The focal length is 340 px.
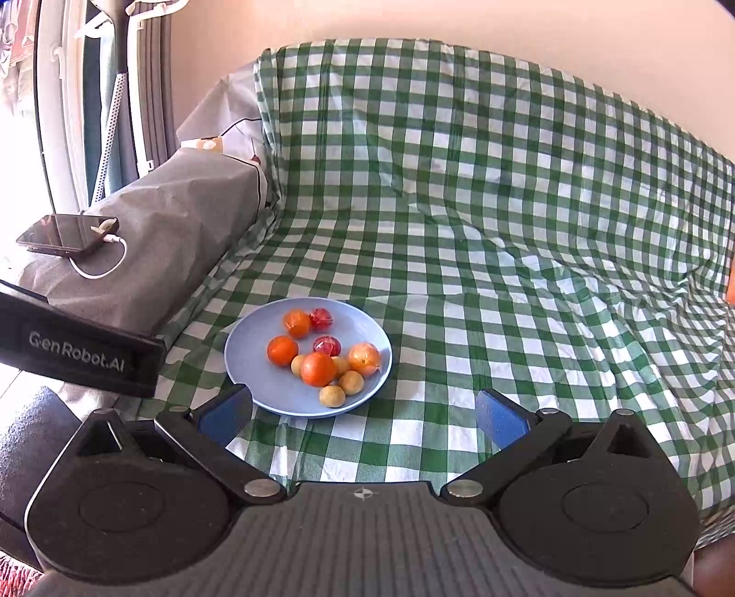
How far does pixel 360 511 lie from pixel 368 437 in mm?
305

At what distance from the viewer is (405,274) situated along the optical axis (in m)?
0.592

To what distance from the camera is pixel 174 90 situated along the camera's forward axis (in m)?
0.837

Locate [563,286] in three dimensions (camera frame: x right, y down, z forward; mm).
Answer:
(385, -42, 590)

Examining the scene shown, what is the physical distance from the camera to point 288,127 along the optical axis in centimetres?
68.7

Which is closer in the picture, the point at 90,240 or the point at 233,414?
the point at 233,414

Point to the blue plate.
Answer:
(257, 368)

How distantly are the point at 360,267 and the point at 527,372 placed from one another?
327 mm

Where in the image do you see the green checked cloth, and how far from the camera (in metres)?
(460, 276), 0.602 metres

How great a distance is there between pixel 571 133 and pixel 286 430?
818mm

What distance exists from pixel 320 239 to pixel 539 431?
0.628 metres

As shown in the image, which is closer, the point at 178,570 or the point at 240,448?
the point at 178,570

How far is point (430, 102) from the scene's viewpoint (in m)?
0.637

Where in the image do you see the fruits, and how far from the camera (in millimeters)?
(322, 356), 364 millimeters

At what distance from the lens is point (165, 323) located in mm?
408

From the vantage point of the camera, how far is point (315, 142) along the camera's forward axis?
2.280 feet

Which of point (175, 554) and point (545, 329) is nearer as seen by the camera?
point (175, 554)

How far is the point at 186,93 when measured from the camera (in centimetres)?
84.5

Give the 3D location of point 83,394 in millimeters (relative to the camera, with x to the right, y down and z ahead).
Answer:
(-283, 87, 251)

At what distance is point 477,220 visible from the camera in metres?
0.692
